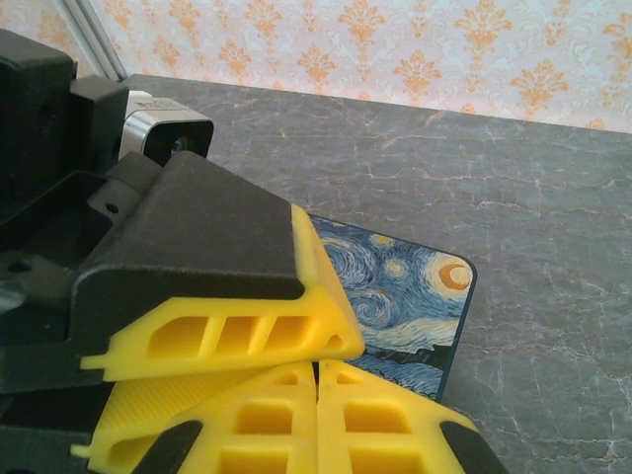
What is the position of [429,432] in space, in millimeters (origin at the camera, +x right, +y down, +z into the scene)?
(17, 32, 61)

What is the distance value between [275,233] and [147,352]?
34 millimetres

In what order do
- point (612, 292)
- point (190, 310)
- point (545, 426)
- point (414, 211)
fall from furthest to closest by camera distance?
1. point (414, 211)
2. point (612, 292)
3. point (545, 426)
4. point (190, 310)

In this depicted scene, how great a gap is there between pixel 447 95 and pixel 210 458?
51.7 centimetres

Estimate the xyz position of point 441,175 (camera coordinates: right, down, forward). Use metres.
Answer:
(0.131, -0.063, 0.415)

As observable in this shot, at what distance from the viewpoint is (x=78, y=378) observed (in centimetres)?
6.3

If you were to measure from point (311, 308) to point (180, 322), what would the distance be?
0.03 metres

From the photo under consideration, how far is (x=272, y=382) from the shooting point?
0.259 ft

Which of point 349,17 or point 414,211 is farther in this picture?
point 349,17

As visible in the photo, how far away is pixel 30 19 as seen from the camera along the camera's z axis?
597 mm

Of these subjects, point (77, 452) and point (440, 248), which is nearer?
point (77, 452)

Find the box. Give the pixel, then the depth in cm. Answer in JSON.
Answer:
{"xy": [420, 296], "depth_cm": 23.9}

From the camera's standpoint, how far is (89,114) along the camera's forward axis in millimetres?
86

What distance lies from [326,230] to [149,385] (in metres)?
0.20

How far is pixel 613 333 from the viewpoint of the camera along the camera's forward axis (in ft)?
0.92

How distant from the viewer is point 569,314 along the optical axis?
0.30 metres

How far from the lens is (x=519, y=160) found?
415 mm

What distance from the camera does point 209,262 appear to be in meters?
0.07
